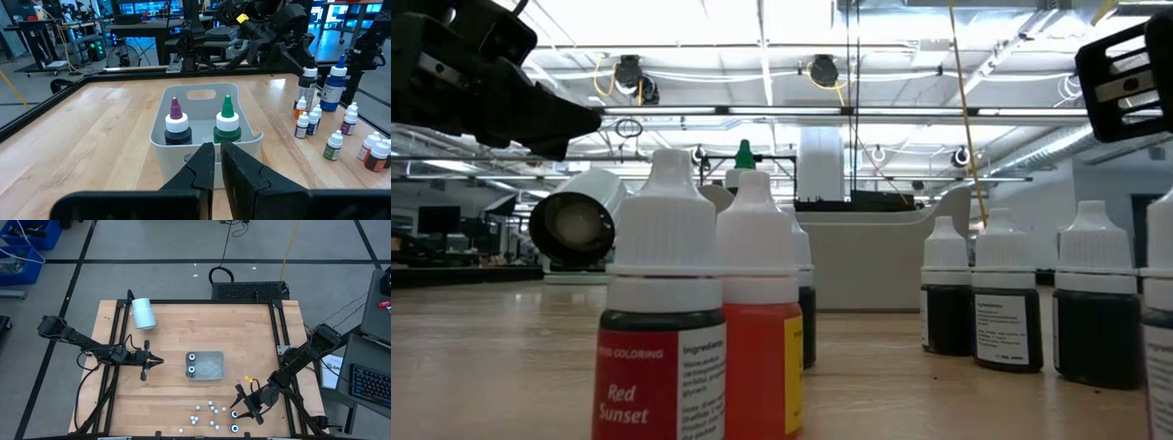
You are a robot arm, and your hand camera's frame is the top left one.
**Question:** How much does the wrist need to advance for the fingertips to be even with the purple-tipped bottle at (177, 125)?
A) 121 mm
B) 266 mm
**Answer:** A

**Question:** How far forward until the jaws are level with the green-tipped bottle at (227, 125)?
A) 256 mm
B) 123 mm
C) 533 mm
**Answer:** B

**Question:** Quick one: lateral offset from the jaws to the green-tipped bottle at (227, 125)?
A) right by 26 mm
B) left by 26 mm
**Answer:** A

